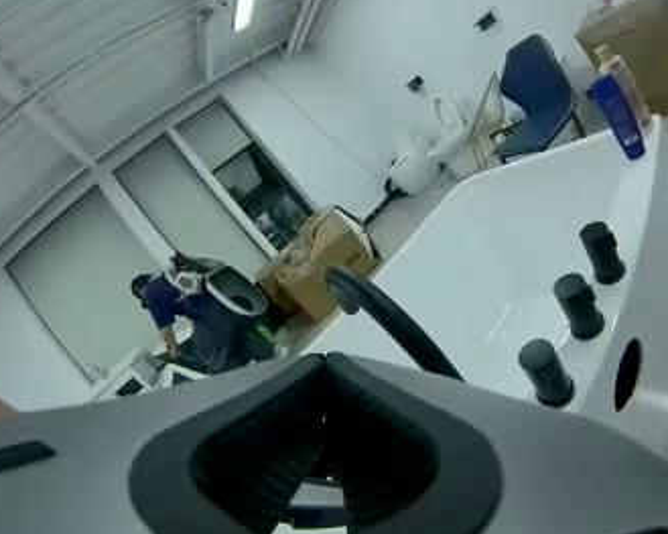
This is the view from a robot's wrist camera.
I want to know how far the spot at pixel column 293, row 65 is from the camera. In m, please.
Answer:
~3.492 m
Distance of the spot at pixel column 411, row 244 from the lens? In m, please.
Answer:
~1.047 m
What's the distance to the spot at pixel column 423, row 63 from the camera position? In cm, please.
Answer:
~272.4 cm
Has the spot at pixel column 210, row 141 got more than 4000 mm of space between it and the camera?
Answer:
no
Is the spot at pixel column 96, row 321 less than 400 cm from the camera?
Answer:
yes
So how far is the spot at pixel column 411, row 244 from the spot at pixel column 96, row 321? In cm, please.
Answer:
~349.7 cm
